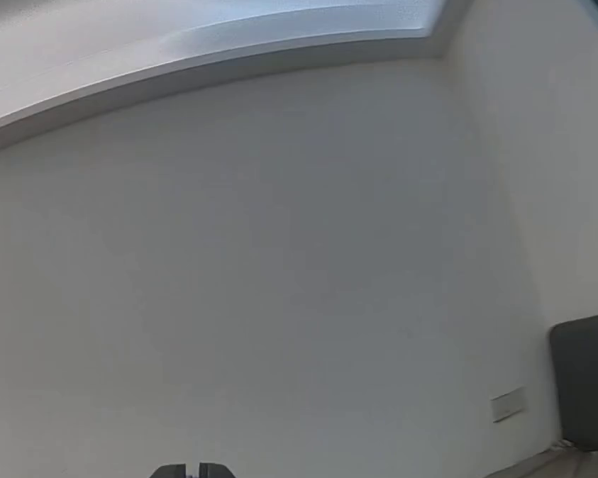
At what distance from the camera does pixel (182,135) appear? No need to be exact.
1.6m.
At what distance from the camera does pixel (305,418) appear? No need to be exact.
1.3m.
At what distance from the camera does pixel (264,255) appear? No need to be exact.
1.5m.
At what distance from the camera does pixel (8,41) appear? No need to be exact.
1.3m.
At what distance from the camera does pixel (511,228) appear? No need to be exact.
1.7m.
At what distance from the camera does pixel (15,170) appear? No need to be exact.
1.5m.
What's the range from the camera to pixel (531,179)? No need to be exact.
1.6m.
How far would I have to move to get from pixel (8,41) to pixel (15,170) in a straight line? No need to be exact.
0.6m.
